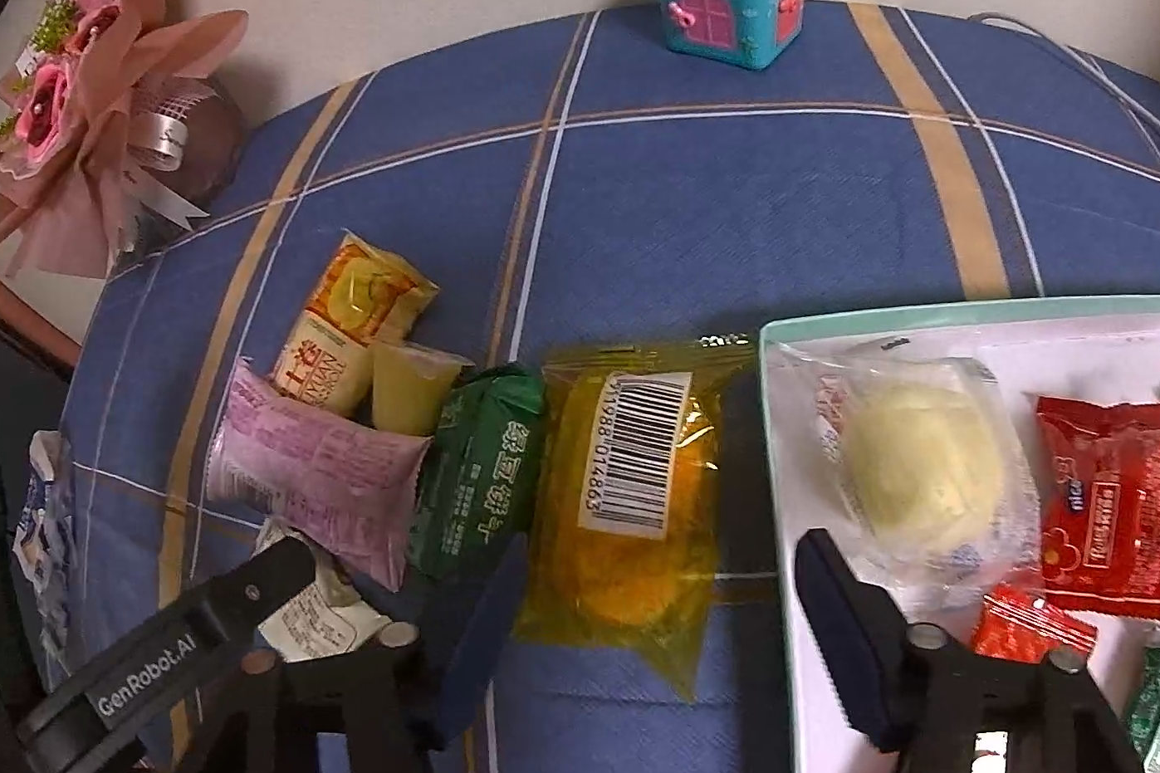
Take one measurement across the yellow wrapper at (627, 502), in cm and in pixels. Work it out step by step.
Physical size ≈ 5.1 cm
Edge pixels: (539, 487), (713, 517)
Size in the image = √((713 − 539)² + (517 − 487)²) = 177 px
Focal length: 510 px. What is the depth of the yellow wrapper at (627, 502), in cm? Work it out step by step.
Distance = focal length × physical size / size in the image = 510 × 5.1 / 177 = 14.7 cm
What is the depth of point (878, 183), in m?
0.212
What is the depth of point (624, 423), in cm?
14.2
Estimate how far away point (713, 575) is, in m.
0.161
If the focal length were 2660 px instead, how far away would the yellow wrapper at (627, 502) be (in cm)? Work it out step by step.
Distance = focal length × physical size / size in the image = 2660 × 5.1 / 177 = 76.6 cm
